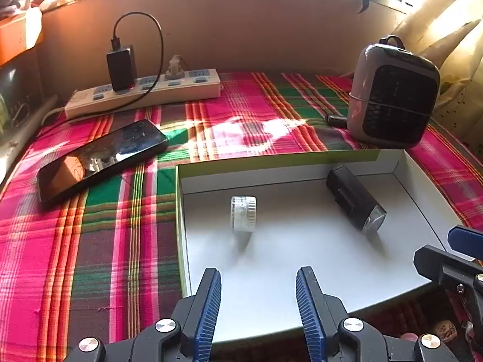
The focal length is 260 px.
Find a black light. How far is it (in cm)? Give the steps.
Location: (356, 199)
Opposite edges: (342, 210), (367, 189)
Size in the image = √((367 − 342)² + (210 − 189)²) = 33 px
Real size ≈ 2.9 cm
Distance = focal length × real size ÷ size in the image = 260 × 2.9 ÷ 33 = 22.8 cm
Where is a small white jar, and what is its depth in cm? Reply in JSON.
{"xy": [244, 213], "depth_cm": 19.3}
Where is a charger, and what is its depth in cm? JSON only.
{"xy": [121, 68], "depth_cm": 31.5}
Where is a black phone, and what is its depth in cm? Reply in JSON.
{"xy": [102, 159], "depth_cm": 24.8}
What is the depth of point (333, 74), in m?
0.520
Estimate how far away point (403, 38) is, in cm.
41.2
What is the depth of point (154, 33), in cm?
40.0
